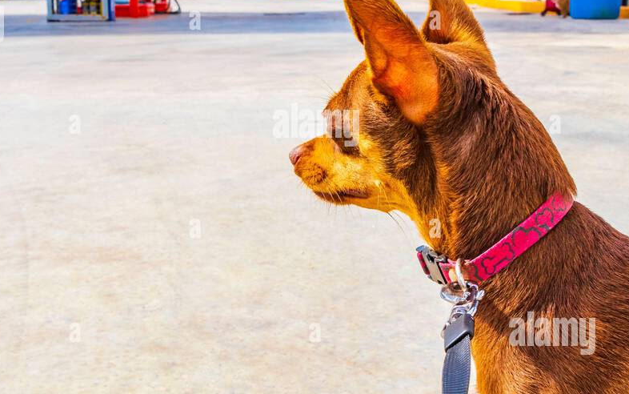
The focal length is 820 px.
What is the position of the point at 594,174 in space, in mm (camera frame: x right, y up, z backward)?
(1454, 115, -4281)

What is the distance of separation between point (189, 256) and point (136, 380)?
1034mm

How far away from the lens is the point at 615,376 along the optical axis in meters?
1.50

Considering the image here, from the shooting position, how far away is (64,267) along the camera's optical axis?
3123 millimetres

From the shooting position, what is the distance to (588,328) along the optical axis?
1.52 m

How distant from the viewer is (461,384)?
1585 mm

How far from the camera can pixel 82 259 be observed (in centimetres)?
322

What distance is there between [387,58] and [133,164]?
3.41 metres

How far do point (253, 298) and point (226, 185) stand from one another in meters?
1.50

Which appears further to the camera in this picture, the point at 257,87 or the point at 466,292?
the point at 257,87

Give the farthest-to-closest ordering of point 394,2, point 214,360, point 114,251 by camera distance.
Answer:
point 114,251, point 214,360, point 394,2

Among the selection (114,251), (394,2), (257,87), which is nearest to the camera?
(394,2)

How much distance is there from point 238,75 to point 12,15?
13.6 metres

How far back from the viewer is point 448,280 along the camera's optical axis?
5.27 ft

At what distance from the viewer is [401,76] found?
1.51 meters

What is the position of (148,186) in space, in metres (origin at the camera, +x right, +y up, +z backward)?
(-0.85, 0.05, -4.23)

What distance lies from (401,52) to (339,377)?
3.58 feet

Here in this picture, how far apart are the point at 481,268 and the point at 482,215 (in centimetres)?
10

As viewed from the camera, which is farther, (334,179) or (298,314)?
(298,314)

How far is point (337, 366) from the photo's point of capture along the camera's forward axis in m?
2.33

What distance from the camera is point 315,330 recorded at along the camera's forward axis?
257 cm

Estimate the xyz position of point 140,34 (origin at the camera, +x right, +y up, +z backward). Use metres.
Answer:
(-2.84, 2.65, -13.37)
